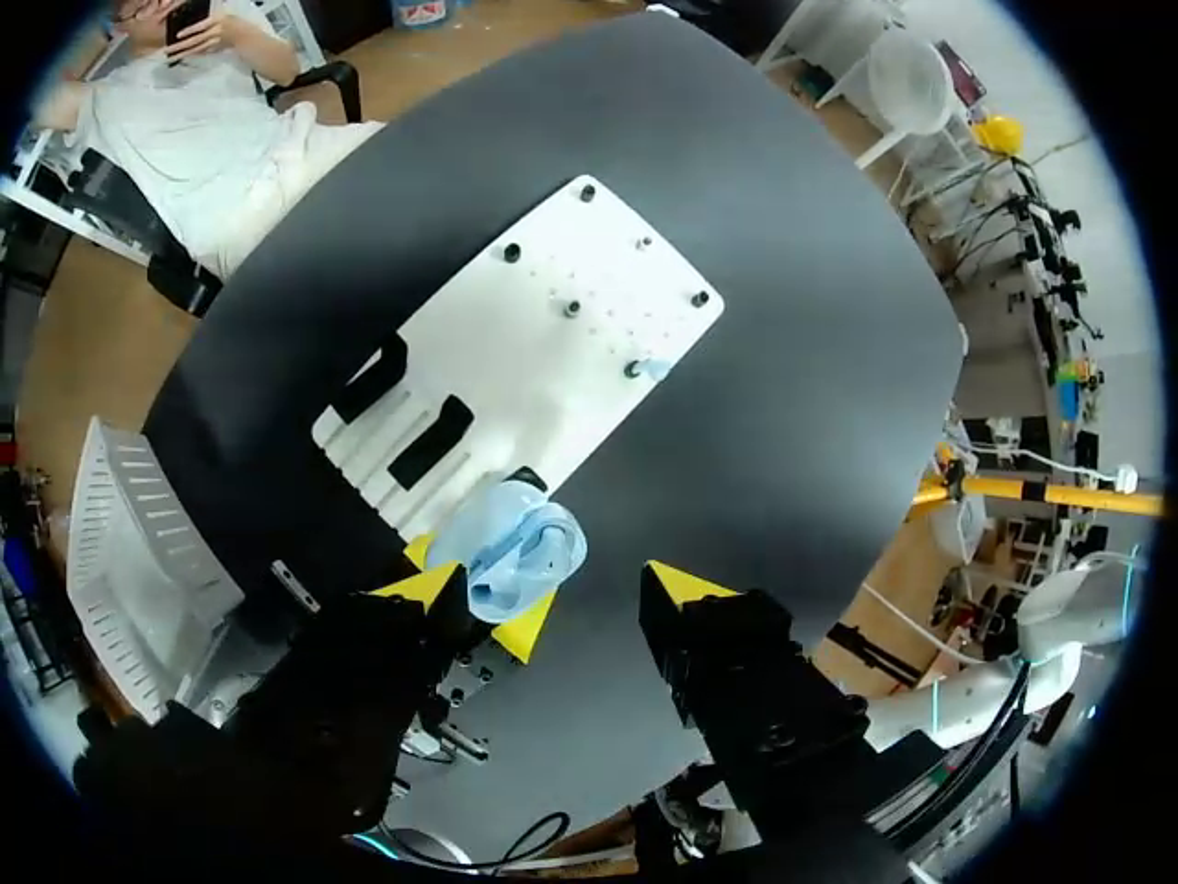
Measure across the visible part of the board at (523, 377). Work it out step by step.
True size: about 15.8 cm
Endpoints: (437, 291), (594, 448)
Apparent size = sqrt((594 - 437)^2 + (448 - 291)^2) = 222 px
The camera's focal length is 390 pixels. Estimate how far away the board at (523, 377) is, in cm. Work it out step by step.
Distance = focal length * true size / apparent size = 390 * 15.8 / 222 = 27.8 cm
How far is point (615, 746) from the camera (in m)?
0.276
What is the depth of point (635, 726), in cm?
27.9
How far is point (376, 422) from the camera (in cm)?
25.1
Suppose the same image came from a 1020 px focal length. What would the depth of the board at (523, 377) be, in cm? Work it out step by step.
Distance = focal length * true size / apparent size = 1020 * 15.8 / 222 = 72.6 cm
